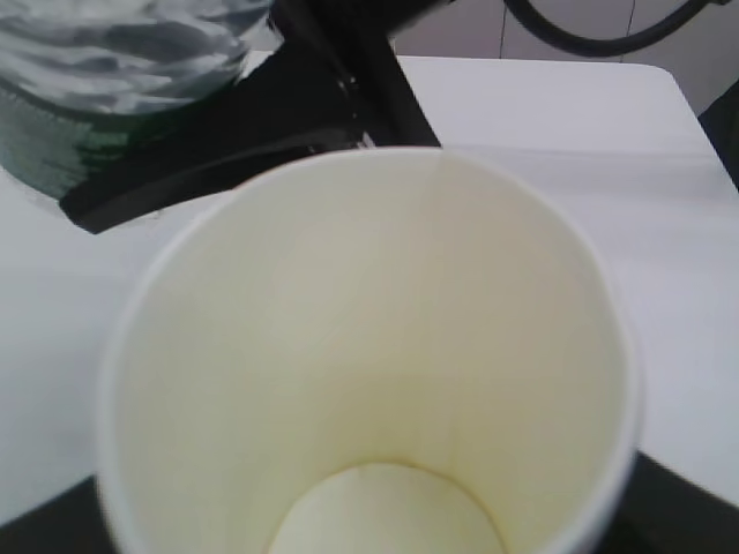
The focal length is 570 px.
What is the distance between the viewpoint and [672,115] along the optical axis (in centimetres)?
44.0

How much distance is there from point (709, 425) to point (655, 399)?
0.020 metres

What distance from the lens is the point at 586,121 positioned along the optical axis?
1.435ft

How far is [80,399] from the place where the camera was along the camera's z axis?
0.223 meters

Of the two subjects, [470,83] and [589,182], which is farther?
[470,83]

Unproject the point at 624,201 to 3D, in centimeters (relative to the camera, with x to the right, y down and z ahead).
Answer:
(15.4, -3.4, 34.6)

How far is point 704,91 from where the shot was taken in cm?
176.1

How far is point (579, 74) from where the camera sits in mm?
517

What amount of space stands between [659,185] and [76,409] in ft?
1.121

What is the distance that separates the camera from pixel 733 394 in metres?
0.227

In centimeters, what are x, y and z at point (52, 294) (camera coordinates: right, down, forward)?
(-15.2, 1.8, 27.6)

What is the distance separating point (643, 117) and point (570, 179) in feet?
0.404

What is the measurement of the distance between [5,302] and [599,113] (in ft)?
1.367

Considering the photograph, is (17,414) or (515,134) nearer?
(17,414)

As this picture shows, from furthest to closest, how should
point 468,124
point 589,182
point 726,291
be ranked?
1. point 468,124
2. point 589,182
3. point 726,291

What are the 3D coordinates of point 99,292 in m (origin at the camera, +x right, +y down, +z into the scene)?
(-0.130, 0.017, 0.275)

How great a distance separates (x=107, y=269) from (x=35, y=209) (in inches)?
3.55

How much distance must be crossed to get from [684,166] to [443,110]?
0.181 meters

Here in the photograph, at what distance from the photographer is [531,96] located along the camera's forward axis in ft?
1.581

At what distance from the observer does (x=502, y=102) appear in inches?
18.70

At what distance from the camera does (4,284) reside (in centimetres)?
28.3

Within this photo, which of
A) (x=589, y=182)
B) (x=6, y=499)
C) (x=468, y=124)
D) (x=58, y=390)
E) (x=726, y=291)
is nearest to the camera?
(x=6, y=499)

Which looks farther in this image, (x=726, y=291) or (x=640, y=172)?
(x=640, y=172)
